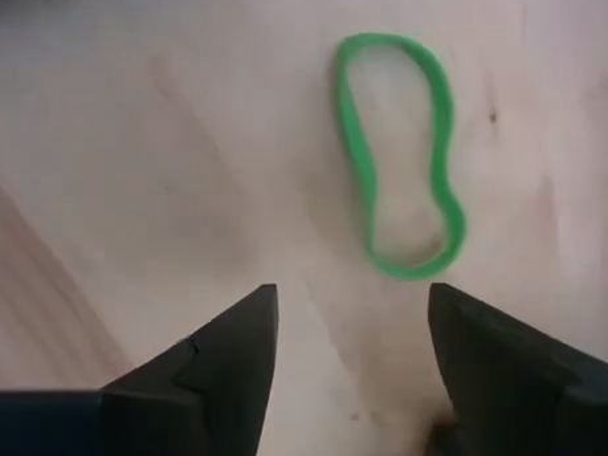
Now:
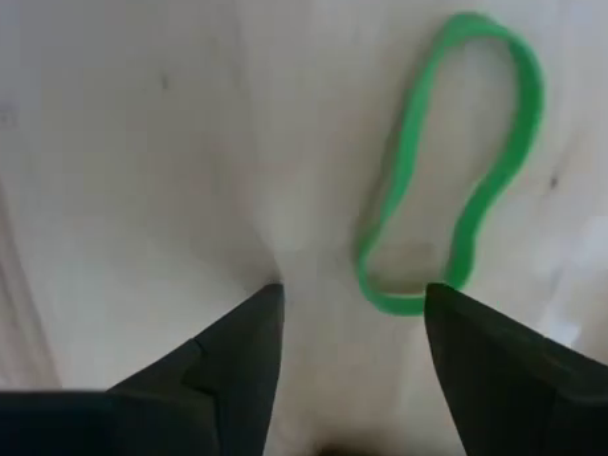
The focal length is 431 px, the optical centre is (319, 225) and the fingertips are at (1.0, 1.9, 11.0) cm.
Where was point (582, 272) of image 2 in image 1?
[566, 172]
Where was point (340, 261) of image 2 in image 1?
[357, 255]
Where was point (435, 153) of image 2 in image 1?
[383, 140]
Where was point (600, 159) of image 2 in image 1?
[520, 83]
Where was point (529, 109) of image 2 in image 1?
[439, 85]
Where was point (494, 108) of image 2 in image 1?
[410, 93]
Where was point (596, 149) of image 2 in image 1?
[511, 78]
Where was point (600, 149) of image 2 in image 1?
[514, 76]
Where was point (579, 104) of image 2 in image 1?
[474, 56]
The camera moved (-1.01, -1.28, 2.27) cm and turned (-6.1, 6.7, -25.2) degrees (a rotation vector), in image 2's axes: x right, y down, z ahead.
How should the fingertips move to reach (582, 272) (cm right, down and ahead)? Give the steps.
In image 1: (566, 172)
Lens distortion: small
With the camera's turn undone = (566, 172) rotated by (6.1, -6.7, 25.2) degrees = (514, 225)
Shift in x = 514 - 582 = -68 px
Pixels from centre = 514 - 319 = 195 px
Depth = (focal length × move right - pixels from centre × move ahead) / shift = (431 × (-1.01) - 195 × 2.27) / (-68) = (-435.31 - 442.65) / (-68) = -877.96 / (-68) = 12.9 cm
Right of the camera = (x - centre x) × depth / focal length = (582 - 319) × 12.9 / 431 = 7.9 cm
Down from the camera = (y - centre y) × depth / focal length = (272 - 225) × 12.9 / 431 = 1.4 cm
Offset = (right, down, depth) - fingertips = (7.9, 1.4, 12.9) - (1.0, 1.9, 11.0) = (6.9, -0.5, 1.9) cm
Would closing now pinch that exact spot? no
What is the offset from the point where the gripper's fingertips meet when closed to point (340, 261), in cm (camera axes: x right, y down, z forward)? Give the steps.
In image 1: (357, 255)
Lens distortion: small
With the camera's turn undone = (357, 255) rotated by (6.1, -6.7, 25.2) degrees = (302, 213)
Shift in y = 213 - 261 = -48 px
Pixels from centre = 213 - 225 = -12 px
Depth = (focal length × move down - pixels from centre × move ahead) / shift = (431 × (-1.28) - (-12) × 2.27) / (-48) = (-551.68 - (-27.24)) / (-48) = -524.44 / (-48) = 10.9 cm
Right of the camera = (x - centre x) × depth / focal length = (340 - 319) × 10.9 / 431 = 0.5 cm
Down from the camera = (y - centre y) × depth / focal length = (261 - 225) × 10.9 / 431 = 0.9 cm
Offset = (right, down, depth) - fingertips = (0.5, 0.9, 10.9) - (1.0, 1.9, 11.0) = (-0.5, -1.0, -0.1) cm
Would closing now pinch that exact spot? yes
